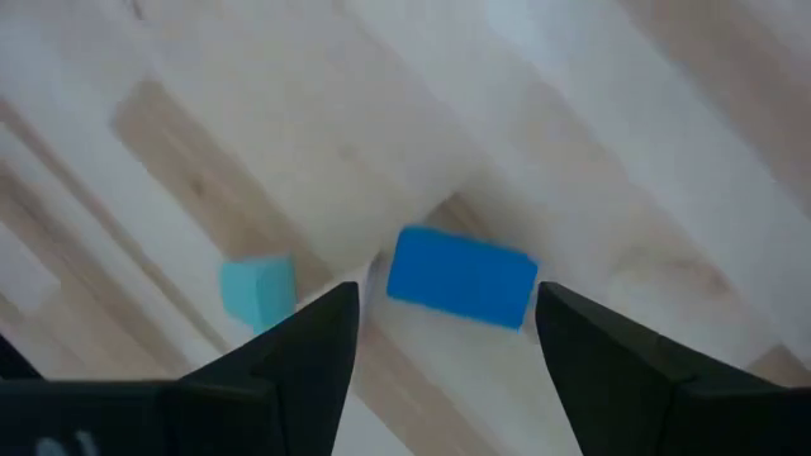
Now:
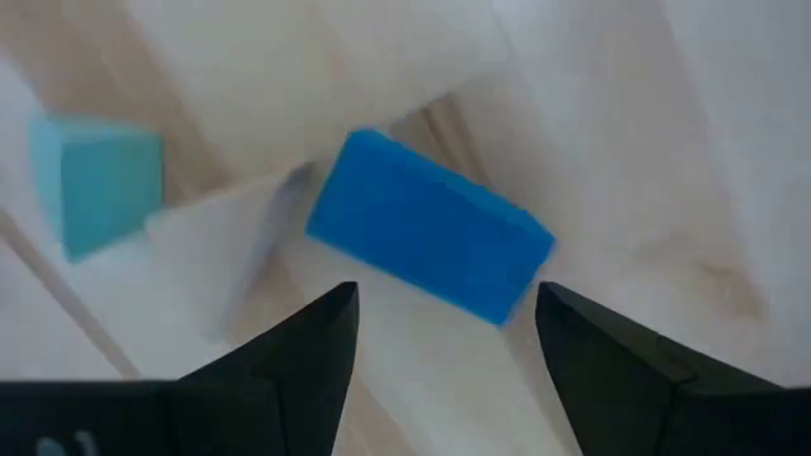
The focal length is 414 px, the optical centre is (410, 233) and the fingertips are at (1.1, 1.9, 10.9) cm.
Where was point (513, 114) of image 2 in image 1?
[499, 194]
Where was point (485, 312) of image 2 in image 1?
[505, 320]
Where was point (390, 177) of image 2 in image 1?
[429, 251]
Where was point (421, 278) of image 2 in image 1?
[460, 306]
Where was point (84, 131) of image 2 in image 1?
[249, 264]
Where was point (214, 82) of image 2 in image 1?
[316, 219]
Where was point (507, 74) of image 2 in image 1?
[488, 172]
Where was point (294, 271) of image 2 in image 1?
[385, 329]
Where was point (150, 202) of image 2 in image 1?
[289, 300]
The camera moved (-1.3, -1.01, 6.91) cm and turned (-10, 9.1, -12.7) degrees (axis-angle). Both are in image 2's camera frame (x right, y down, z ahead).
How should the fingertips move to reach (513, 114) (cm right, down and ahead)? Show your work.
In image 1: (499, 194)
Lens distortion: small
Corrected for the turn = (499, 194) rotated by (10, -9.1, 12.7) degrees = (448, 135)
Shift in x = 448 - 513 = -65 px
Pixels from centre = 448 - 410 = 38 px
Depth = (focal length * move right - pixels from centre * move ahead) / shift = (414 * (-1.3) - 38 * 6.91) / (-65) = (-538.2 - 262.58) / (-65) = -800.78 / (-65) = 12.3 cm
Right of the camera = (x - centre x) * depth / focal length = (513 - 410) * 12.3 / 414 = 3.1 cm
Down from the camera = (y - centre y) * depth / focal length = (114 - 233) * 12.3 / 414 = -3.5 cm
From the fingertips = (right, down, depth) - fingertips = (3.1, -3.5, 12.3) - (1.1, 1.9, 10.9) = (2.0, -5.4, 1.4) cm
Between the fingers? no
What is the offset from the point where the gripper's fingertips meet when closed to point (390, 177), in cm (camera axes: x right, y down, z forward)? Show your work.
In image 1: (429, 251)
Lens distortion: small
Corrected for the turn = (429, 251) rotated by (10, -9.1, 12.7) degrees = (367, 175)
Shift in x = 367 - 390 = -23 px
Pixels from centre = 367 - 410 = -43 px
Depth = (focal length * move right - pixels from centre * move ahead) / shift = (414 * (-1.3) - (-43) * 6.91) / (-23) = (-538.2 - (-297.13)) / (-23) = -241.07 / (-23) = 10.5 cm
Right of the camera = (x - centre x) * depth / focal length = (390 - 410) * 10.5 / 414 = -0.5 cm
Down from the camera = (y - centre y) * depth / focal length = (177 - 233) * 10.5 / 414 = -1.4 cm
From the fingertips = (right, down, depth) - fingertips = (-0.5, -1.4, 10.5) - (1.1, 1.9, 10.9) = (-1.6, -3.3, -0.4) cm
Between the fingers? no
